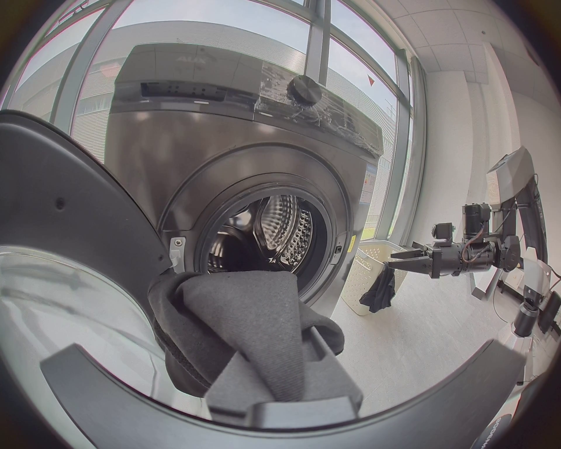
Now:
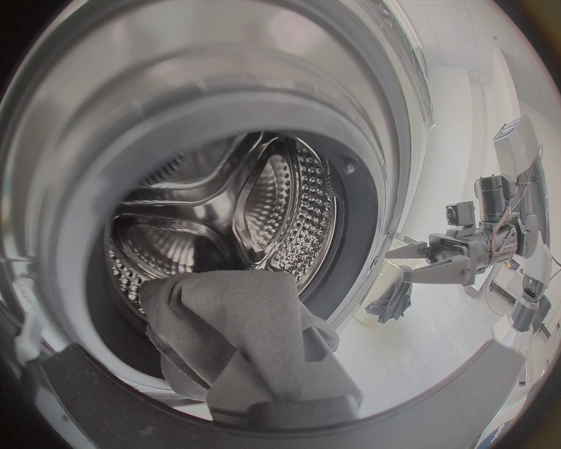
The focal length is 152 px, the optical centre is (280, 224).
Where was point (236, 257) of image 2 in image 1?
[255, 252]
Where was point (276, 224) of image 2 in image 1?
[282, 232]
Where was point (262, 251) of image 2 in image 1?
[274, 249]
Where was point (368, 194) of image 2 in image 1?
[315, 209]
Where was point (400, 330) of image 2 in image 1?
[395, 323]
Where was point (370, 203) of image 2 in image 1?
[318, 213]
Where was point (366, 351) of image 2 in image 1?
[359, 336]
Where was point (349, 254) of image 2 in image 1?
[318, 242]
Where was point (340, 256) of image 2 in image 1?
[315, 244]
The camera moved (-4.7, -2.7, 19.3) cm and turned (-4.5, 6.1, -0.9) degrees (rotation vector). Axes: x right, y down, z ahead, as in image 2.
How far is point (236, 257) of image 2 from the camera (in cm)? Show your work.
Match in image 1: (255, 252)
Lens distortion: small
Without the rotation = (255, 252) rotated by (4.5, -6.1, 0.9) degrees = (238, 240)
Disparity in y = 240 − 257 = -17 px
Pixels from centre = 240 − 224 = 16 px
Depth = (focal length × move down − pixels from centre × move ahead) / disparity = (152 × (-2.7) − 16 × 19.3) / (-17) = (-410.4 − 308.8) / (-17) = -719.2 / (-17) = 42.3 cm
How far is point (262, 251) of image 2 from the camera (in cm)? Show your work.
Match in image 1: (274, 249)
Lens distortion: small
Without the rotation = (274, 249) rotated by (4.5, -6.1, 0.9) degrees = (257, 237)
Disparity in y = 237 − 251 = -14 px
Pixels from centre = 237 − 224 = 13 px
Depth = (focal length × move down − pixels from centre × move ahead) / disparity = (152 × (-2.7) − 13 × 19.3) / (-14) = (-410.4 − 250.9) / (-14) = -661.3 / (-14) = 47.2 cm
